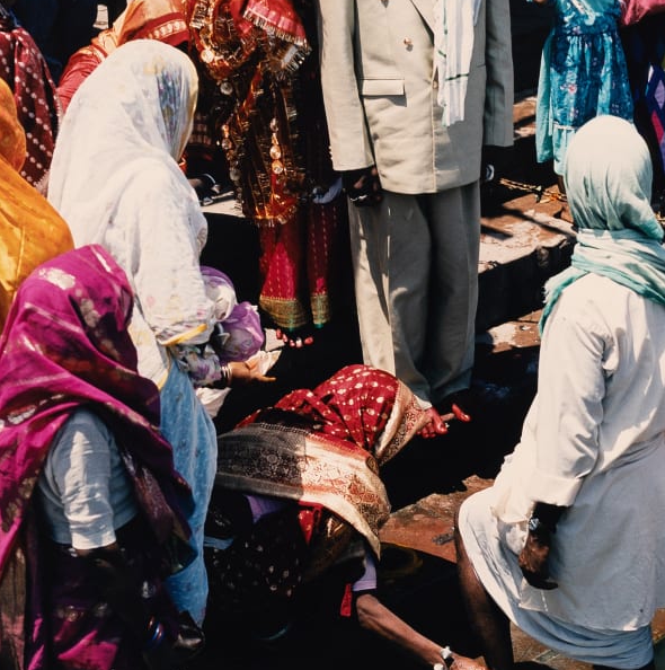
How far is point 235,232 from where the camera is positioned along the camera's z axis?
674 centimetres

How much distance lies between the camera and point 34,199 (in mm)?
4669

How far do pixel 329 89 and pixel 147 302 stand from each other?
5.32 feet

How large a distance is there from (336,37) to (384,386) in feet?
4.50

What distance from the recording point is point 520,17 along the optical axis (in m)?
8.83

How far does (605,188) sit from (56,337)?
1.61 m

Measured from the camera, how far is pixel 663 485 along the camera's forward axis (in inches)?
189

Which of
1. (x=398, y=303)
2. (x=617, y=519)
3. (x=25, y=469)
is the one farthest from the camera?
(x=398, y=303)

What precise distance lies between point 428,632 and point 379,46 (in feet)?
7.03

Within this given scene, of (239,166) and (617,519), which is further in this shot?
(239,166)

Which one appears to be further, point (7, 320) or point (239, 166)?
point (239, 166)

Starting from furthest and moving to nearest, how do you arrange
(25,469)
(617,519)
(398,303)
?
(398,303) → (617,519) → (25,469)

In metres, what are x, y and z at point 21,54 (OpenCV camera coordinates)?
(-1.04, -0.94, 5.37)

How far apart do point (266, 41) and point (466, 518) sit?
2078 millimetres

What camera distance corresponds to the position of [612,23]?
7.00m

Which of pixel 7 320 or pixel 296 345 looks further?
pixel 296 345

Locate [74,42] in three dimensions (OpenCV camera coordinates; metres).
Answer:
(-1.15, -1.31, 7.18)

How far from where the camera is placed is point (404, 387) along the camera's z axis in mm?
5371

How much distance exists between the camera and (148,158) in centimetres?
470

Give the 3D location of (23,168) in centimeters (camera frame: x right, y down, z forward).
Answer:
(-105, -56, 543)

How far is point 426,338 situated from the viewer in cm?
648

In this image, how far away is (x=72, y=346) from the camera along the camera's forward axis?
3926mm

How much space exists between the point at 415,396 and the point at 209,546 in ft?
4.56
